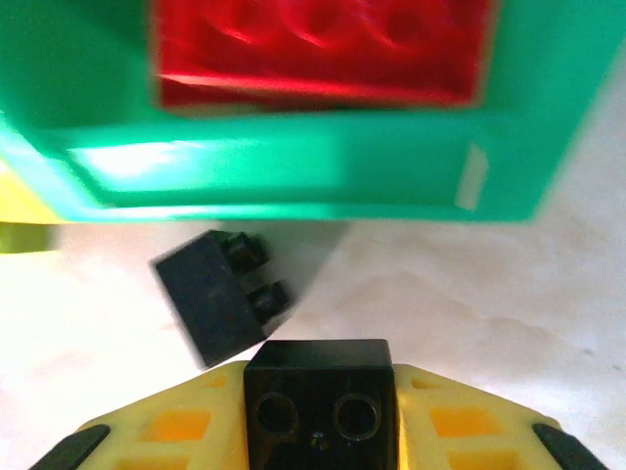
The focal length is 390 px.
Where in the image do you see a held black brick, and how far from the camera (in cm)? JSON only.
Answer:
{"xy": [318, 391], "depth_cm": 7.6}

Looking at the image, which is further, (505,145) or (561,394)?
(561,394)

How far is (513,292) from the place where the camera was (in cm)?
11.4

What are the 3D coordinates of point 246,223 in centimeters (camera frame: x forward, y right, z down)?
(12.9, -2.2, -0.5)

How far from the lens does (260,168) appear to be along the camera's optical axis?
0.082 m

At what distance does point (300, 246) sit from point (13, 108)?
3.16 inches

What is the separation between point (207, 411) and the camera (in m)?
0.068

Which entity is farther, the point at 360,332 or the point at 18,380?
the point at 18,380

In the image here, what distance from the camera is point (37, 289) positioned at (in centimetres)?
14.7

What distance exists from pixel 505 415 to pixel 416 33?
72 mm

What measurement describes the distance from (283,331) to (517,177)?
0.085 metres

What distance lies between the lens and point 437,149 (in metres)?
0.074

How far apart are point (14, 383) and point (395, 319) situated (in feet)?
0.495

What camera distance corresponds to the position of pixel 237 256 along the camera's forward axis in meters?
0.106

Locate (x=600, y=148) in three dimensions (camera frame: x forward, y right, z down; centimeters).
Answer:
(10.8, 8.1, -2.6)

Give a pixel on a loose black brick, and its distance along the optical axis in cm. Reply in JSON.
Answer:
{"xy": [217, 303], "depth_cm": 10.0}

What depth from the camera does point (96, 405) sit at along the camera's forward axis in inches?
5.67

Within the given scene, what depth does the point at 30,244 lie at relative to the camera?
13.5 cm

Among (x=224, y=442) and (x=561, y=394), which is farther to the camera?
(x=561, y=394)
